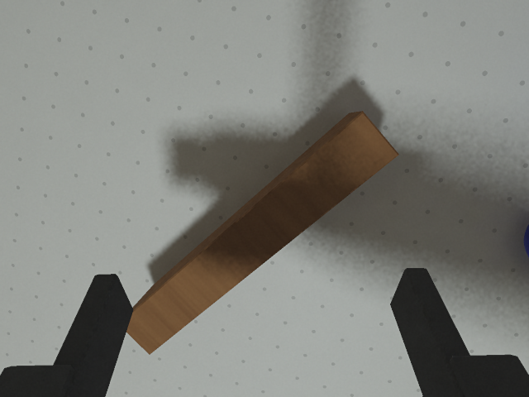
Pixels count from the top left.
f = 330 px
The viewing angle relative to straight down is 15°.
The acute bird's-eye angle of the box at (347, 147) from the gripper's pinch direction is 42°.
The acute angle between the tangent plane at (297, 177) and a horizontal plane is 1°.
